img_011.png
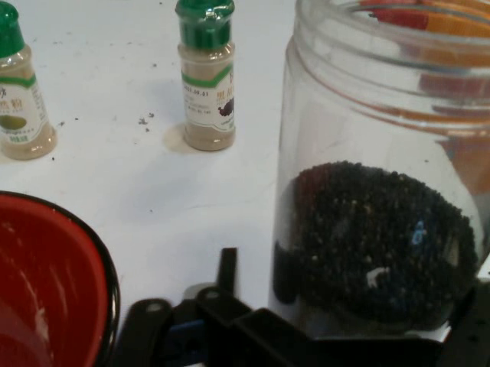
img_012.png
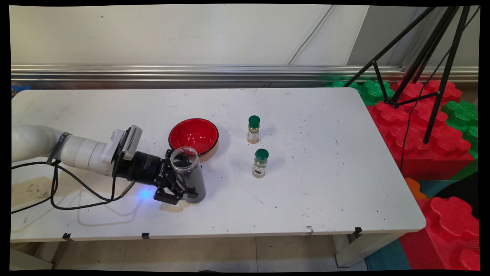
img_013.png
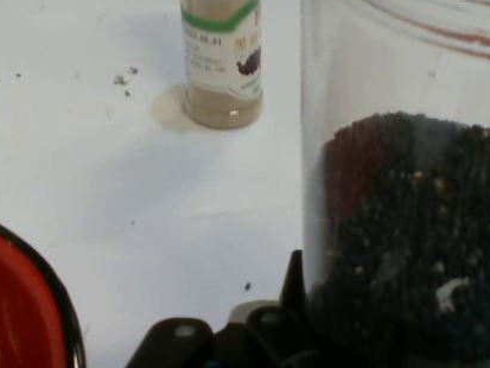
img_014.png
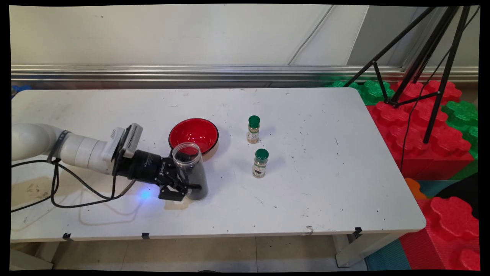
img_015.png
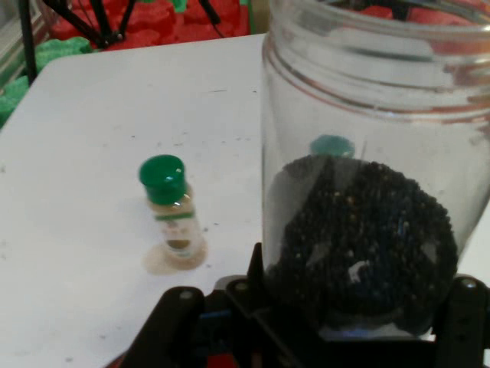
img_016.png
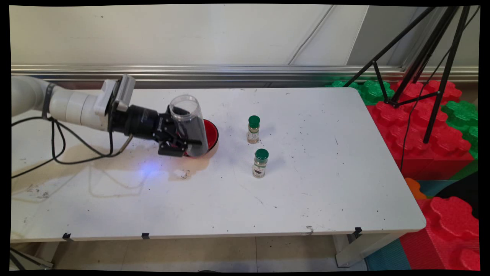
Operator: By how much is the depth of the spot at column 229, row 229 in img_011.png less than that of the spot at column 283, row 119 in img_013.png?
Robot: 66 mm.
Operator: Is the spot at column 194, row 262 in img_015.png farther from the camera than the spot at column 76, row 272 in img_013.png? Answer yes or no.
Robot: Yes.
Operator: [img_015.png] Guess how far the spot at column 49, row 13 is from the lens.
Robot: 1060 mm.
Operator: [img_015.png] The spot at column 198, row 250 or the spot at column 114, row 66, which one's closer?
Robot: The spot at column 198, row 250.
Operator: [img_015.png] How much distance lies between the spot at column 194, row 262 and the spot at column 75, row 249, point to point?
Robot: 125 mm.
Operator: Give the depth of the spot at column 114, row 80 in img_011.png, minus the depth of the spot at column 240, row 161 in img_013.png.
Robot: 91 mm.
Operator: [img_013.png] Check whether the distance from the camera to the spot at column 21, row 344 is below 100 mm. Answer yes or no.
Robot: No.
